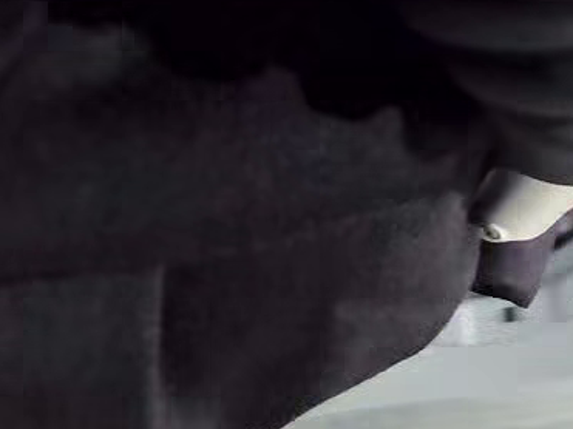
Query: Pixel (274, 236) is how far from the camera? Roughly is fine.
Result: approximately 4 inches
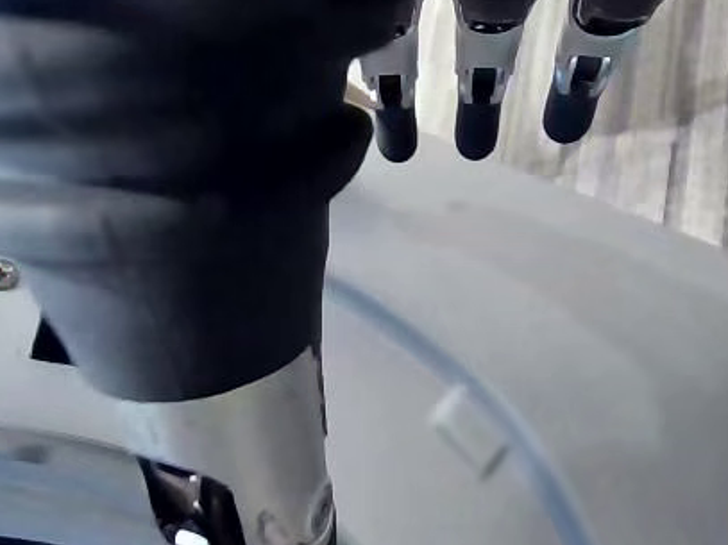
Query: Pixel (0, 13) is how far from the camera? Roughly is fine.
Result: approximately 2 inches
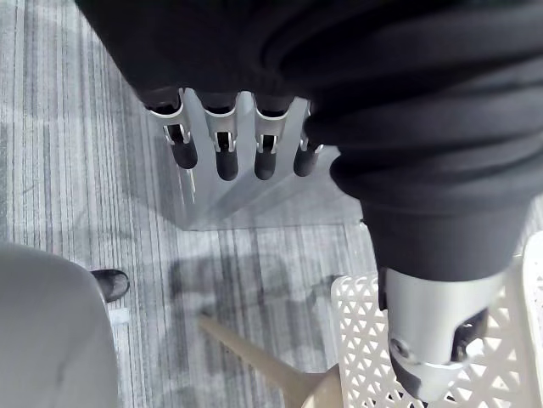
Query: Pixel (105, 279) is how far from the camera? Roughly is fine.
Result: approximately 18 inches
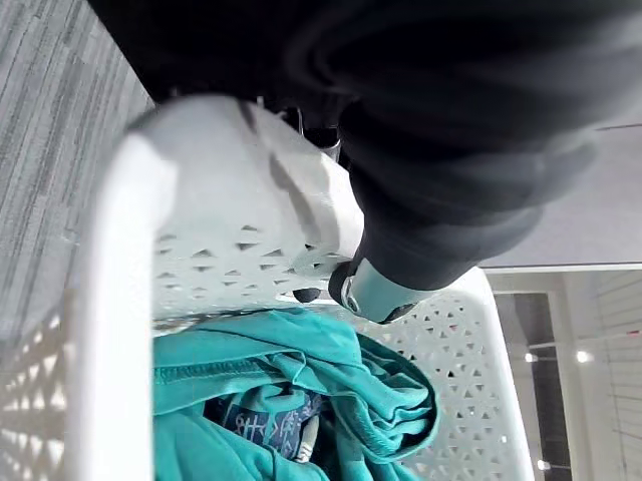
Query: Pixel (218, 294) is how far from the camera? Roughly is fine.
Result: approximately 5 inches
